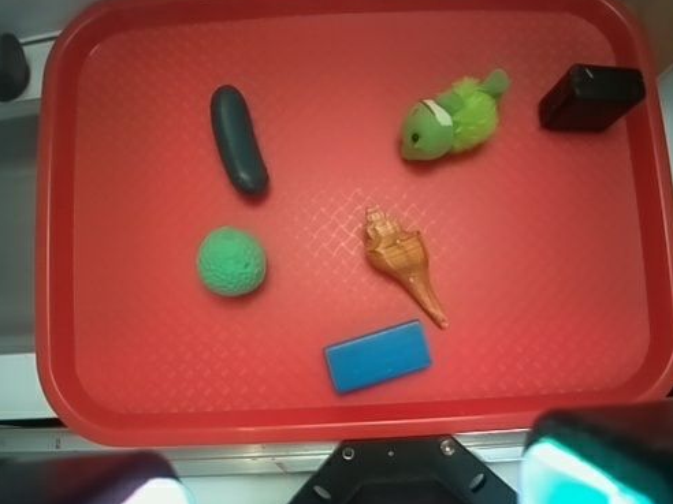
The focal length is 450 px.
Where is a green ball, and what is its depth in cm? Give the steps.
Position in the image: (231, 260)
Opposite edges: (231, 227), (231, 297)
Size in the image = 297 - 227 = 70 px
True size ≈ 4.0 cm
Depth = focal length * true size / size in the image = 450 * 4.0 / 70 = 25.7 cm
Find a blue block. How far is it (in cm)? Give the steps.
Position in the image: (378, 357)
Opposite edges: (329, 372), (427, 342)
Size in the image = sqrt((427 - 329)^2 + (372 - 342)^2) = 102 px
True size ≈ 6.2 cm
Depth = focal length * true size / size in the image = 450 * 6.2 / 102 = 27.4 cm
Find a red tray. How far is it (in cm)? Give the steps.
Position in the image: (71, 258)
Opposite edges: (37, 221), (672, 196)
Size in the image = sqrt((672 - 37)^2 + (221 - 196)^2) = 635 px
True size ≈ 40.9 cm
Depth = focal length * true size / size in the image = 450 * 40.9 / 635 = 29.0 cm
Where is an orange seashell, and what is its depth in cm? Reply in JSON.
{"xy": [405, 261], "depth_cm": 26.7}
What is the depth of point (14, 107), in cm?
29.1
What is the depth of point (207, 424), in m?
0.272
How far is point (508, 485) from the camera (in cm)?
26.7
